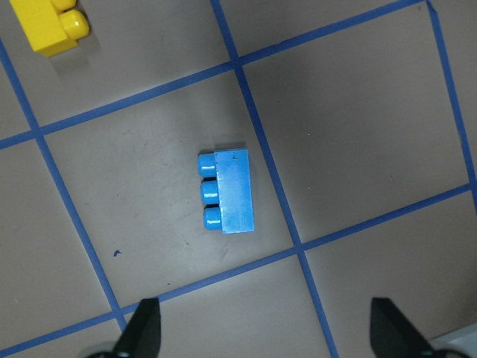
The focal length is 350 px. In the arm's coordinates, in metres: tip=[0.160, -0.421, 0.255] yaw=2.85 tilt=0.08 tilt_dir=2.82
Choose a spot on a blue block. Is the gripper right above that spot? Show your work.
Blue block: at (229, 192)
Spot straight below the gripper: (236, 208)
Gap right in the picture ≈ -0.008 m
Gap up in the picture ≈ 0.019 m
Picture right, in the arm's axes = (cos(yaw), sin(yaw)) = (cos(2.85), sin(2.85)) = (-0.958, 0.287)
Picture up, in the arm's axes = (-sin(yaw), cos(yaw)) = (-0.287, -0.958)
Move = gap right * picture right + gap up * picture up = -0.008 * (-0.958, 0.287) + 0.019 * (-0.287, -0.958) = (0.002, -0.020) m
Goal = tip + move = (0.160, -0.421) + (0.002, -0.020) = (0.162, -0.441) m
Length of the move = sqrt(0.002^2 + (-0.020)^2) = 0.02010 m
Lined up (within 0.02 m)? 0.02010 >= 0.02, so no
